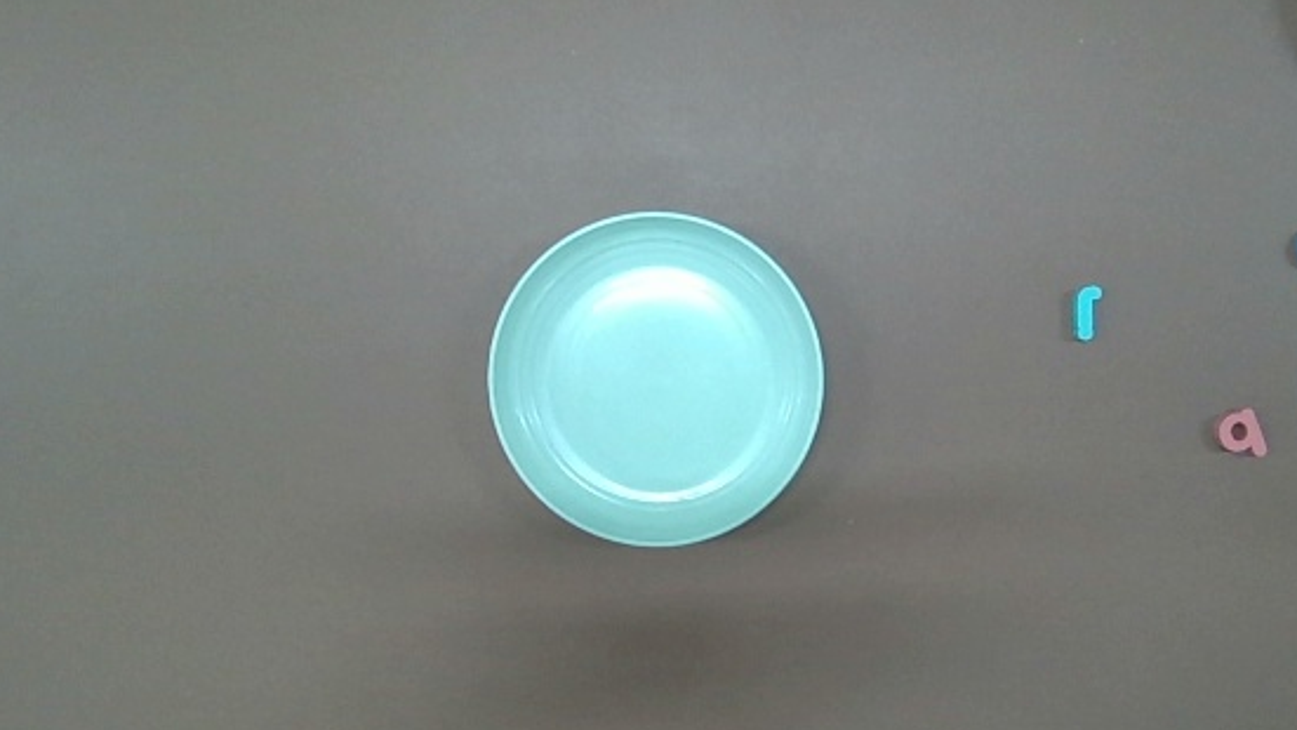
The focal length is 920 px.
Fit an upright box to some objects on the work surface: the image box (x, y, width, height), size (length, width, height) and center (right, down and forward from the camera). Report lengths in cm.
- mint green plate: [490, 212, 334, 334]; [19.3, 19.2, 2.1]; [0.5, 1.0, 55.2] cm

